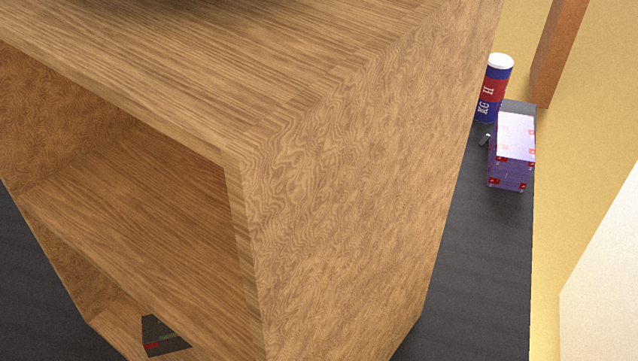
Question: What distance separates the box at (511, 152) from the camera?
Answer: Roughly 86.8 centimeters from the viewpoint.

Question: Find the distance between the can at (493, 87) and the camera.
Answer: It's 97.6 centimeters away.

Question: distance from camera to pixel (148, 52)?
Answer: Approximately 26.9 centimeters.

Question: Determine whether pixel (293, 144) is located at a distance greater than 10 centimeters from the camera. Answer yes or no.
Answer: yes

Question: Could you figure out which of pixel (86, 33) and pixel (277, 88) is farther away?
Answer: Looks like pixel (86, 33).

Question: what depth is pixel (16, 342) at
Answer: Approximately 69.3 centimeters.

